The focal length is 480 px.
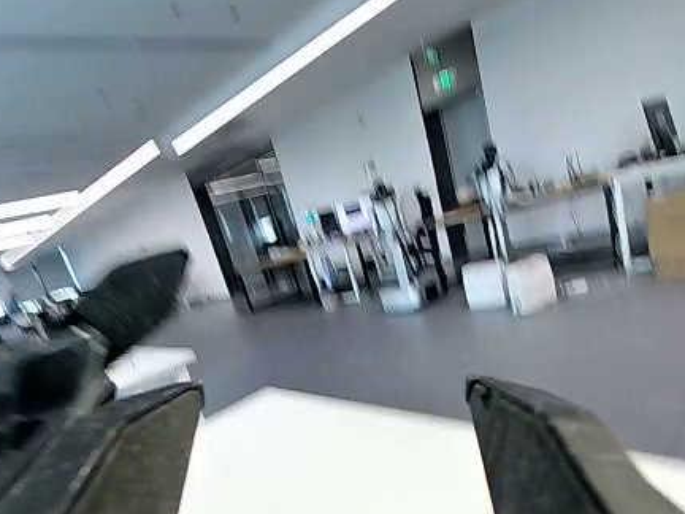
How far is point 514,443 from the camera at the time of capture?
7.4cm

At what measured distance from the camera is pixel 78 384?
0.143 metres

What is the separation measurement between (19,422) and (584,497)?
14.9 cm

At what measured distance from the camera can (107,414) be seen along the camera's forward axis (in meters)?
0.073

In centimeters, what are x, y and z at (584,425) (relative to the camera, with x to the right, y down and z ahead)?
(3.5, 2.4, 6.6)

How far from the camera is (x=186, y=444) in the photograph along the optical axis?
0.087 meters

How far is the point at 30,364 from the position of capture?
13.9cm

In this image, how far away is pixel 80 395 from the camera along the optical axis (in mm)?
144

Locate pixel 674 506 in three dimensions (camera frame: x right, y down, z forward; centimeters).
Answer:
(4.1, 3.0, 5.4)

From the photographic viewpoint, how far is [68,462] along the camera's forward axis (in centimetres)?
6.2

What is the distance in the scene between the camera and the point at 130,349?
181mm

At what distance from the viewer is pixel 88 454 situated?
0.062 metres

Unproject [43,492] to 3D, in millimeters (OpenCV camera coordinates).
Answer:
(-37, 29, 57)
